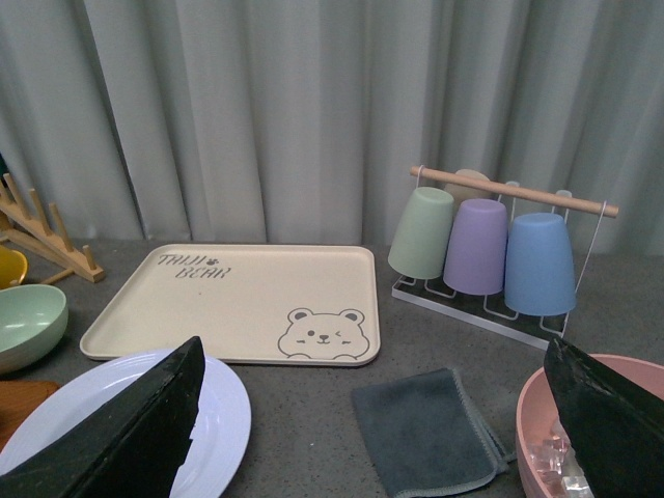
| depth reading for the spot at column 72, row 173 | 702 mm |
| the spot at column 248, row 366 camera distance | 496 mm |
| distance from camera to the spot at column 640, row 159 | 641 mm |
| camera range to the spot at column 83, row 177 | 706 mm |
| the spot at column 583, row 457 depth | 87 mm |
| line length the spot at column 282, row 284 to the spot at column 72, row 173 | 417 mm |
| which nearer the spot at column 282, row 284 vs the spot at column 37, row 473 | The spot at column 37, row 473 |
